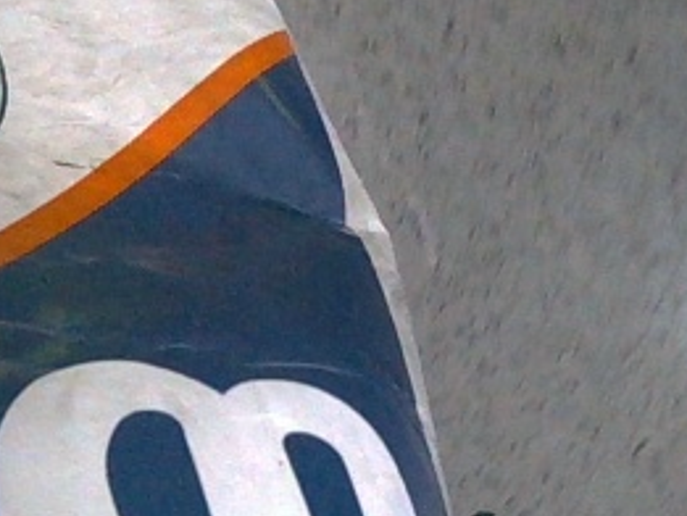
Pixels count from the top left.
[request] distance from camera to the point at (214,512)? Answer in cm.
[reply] 7.0 cm.
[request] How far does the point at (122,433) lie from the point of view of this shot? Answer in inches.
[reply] 2.8 in.
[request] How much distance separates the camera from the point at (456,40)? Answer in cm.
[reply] 32.9 cm.
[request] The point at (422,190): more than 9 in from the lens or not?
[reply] Yes.
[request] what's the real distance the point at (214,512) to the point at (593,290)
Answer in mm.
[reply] 274 mm.
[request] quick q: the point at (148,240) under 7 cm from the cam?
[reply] No.
